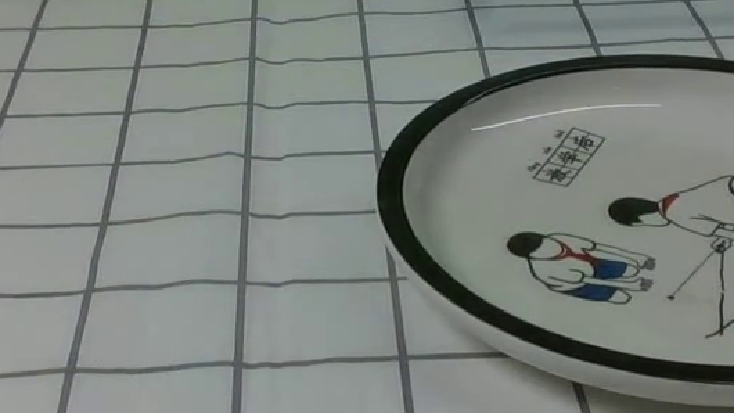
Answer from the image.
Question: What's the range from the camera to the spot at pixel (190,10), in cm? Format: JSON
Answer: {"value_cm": 55.5}

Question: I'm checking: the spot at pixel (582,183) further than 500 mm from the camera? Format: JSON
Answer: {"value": false}

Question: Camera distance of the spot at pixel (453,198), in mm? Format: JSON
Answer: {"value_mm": 399}

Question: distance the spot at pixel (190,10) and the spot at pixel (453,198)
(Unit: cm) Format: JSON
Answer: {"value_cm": 20.5}

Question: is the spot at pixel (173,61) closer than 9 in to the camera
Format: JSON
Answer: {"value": false}

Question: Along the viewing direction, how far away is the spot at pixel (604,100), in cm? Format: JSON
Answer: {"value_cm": 45.1}

